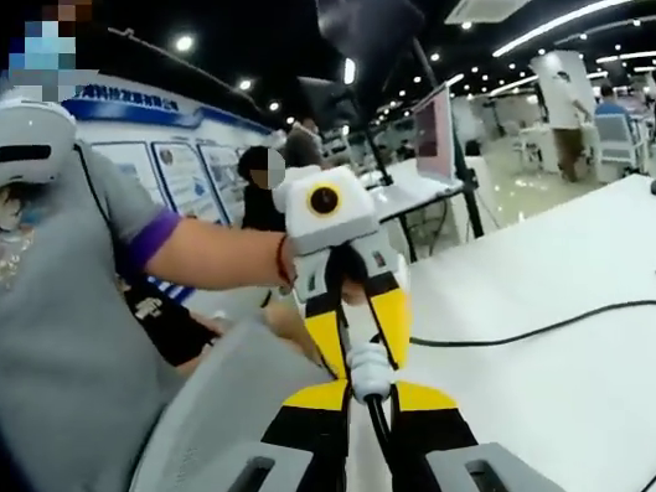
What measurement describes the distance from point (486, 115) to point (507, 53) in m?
1.657

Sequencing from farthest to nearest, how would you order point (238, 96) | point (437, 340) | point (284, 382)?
point (238, 96) > point (437, 340) > point (284, 382)

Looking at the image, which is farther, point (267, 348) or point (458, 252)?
point (458, 252)

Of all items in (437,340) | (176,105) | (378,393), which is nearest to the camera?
(378,393)

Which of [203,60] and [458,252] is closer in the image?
[458,252]

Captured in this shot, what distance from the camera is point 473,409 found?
0.706 feet

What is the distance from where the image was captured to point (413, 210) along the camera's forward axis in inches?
21.84

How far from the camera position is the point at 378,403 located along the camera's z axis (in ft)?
0.327

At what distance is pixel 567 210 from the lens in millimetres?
489

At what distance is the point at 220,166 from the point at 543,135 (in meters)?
4.425

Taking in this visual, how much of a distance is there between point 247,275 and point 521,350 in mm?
373

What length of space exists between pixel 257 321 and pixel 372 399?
0.894 feet

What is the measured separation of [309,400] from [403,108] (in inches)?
234.89

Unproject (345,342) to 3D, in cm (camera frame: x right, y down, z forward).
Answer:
(0.9, 5.6, 14.4)

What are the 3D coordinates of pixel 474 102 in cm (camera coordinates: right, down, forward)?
(316.0, -331.8, 460.9)

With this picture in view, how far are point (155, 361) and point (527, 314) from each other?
506 mm

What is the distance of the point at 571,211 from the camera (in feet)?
1.554

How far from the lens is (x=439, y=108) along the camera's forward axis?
0.537 m

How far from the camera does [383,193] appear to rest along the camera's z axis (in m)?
0.810

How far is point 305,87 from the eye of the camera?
1186 millimetres

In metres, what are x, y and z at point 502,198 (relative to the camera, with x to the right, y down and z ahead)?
(2.331, -0.671, 2.947)

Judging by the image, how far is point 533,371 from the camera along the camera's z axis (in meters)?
0.211
